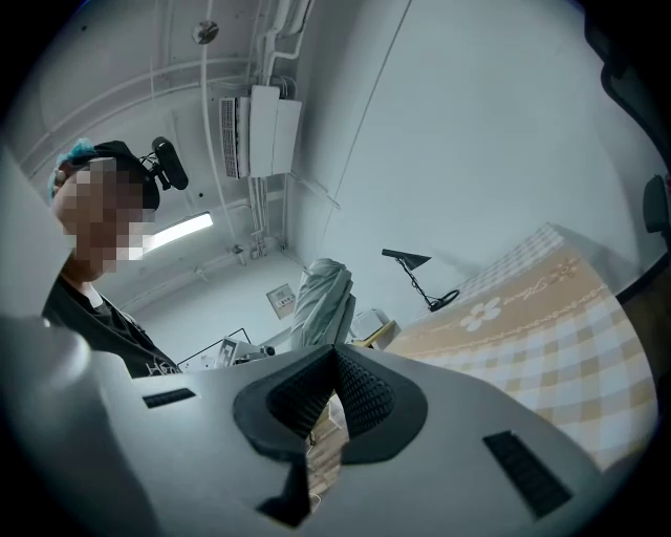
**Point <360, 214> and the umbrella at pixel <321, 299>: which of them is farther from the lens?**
Point <360, 214>, it's more distant.

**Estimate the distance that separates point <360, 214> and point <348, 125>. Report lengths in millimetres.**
approx 848 millimetres

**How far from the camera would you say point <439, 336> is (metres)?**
Roughly 0.56 metres.

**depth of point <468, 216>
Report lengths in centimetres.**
78 centimetres, roughly.

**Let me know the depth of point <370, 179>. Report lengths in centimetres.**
Around 125 centimetres.

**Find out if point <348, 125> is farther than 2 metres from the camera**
No.

